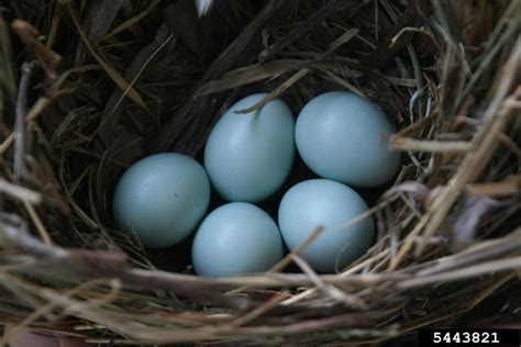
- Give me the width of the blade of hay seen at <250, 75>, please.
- 0.004 metres wide.
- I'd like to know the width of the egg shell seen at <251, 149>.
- 0.017 metres
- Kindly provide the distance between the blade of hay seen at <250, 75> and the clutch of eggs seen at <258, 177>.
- Estimated: 0.024 metres.
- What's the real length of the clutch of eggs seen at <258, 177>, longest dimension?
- I make the clutch of eggs seen at <258, 177> about 0.055 metres.
